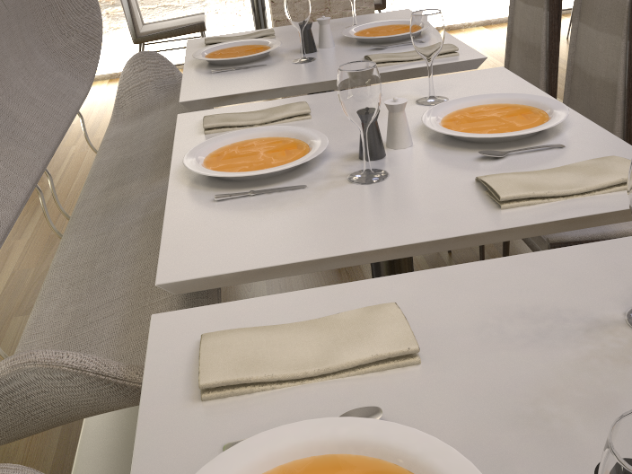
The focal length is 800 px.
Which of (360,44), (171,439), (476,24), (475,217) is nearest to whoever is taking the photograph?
(171,439)

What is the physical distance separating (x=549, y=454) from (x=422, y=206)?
0.65 metres

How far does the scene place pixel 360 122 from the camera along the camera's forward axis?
4.99 ft

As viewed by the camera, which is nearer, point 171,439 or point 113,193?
point 171,439

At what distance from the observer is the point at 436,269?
47.9 inches

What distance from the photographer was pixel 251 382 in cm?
100

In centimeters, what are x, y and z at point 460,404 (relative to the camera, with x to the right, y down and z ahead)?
(16, 19, 93)

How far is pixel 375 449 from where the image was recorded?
2.75ft

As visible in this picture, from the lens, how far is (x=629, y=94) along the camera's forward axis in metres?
2.33

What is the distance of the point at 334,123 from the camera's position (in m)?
1.94

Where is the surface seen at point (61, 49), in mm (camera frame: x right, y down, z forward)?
(-1063, -780, 3251)

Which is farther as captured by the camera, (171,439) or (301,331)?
(301,331)

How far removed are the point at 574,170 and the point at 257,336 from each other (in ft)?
2.39

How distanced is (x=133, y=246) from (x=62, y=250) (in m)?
0.27

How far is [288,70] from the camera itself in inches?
98.8

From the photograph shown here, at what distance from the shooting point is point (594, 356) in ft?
3.21

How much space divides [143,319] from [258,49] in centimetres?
135

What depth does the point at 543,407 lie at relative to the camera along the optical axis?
91 centimetres

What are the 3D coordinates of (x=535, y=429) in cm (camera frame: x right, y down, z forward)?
(23, 20, 88)

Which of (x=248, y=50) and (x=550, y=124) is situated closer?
(x=550, y=124)

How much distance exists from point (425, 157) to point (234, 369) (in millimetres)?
807

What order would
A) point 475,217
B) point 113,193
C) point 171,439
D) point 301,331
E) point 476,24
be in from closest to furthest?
point 171,439 → point 301,331 → point 475,217 → point 113,193 → point 476,24

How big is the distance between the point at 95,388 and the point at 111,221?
1078mm
